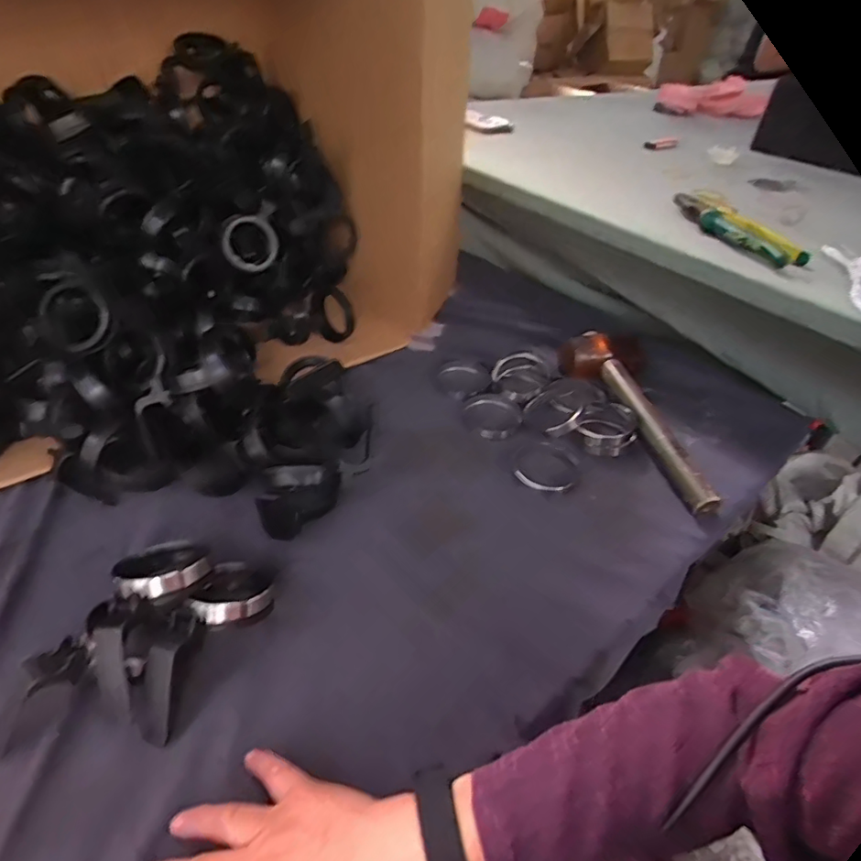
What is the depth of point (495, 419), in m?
0.645
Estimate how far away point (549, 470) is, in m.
0.580
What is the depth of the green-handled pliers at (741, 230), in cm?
63.4
